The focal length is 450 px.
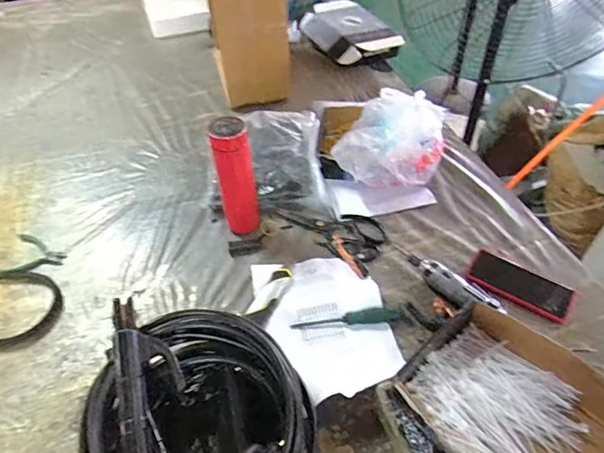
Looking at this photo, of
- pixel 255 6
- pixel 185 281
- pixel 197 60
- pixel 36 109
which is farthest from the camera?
pixel 197 60

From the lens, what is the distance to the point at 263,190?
89.8 centimetres

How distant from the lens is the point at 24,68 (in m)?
1.328

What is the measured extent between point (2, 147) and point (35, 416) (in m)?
0.723

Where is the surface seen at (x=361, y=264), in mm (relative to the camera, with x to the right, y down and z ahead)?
(106, 68, 794)

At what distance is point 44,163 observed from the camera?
103.8 cm

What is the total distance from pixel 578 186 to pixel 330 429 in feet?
5.222

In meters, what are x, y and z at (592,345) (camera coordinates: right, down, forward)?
(0.468, 0.191, 0.721)

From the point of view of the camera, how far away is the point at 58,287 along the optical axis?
0.796 m

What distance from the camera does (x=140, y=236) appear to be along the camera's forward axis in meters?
0.872

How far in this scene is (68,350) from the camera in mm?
721

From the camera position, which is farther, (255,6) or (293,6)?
(293,6)

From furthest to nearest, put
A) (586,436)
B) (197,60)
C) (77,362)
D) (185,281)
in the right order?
(197,60)
(185,281)
(77,362)
(586,436)

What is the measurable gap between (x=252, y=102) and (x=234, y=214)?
441mm

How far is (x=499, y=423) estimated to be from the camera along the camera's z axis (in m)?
0.563

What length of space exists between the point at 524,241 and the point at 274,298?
49.6cm

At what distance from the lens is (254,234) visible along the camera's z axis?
0.867 meters

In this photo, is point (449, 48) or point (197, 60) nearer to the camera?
point (449, 48)

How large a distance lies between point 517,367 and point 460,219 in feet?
1.174

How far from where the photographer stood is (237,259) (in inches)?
32.54

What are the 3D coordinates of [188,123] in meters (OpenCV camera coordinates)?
(-0.286, -0.262, 1.131)

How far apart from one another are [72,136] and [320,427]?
3.004 feet

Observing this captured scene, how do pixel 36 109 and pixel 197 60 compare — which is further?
pixel 197 60
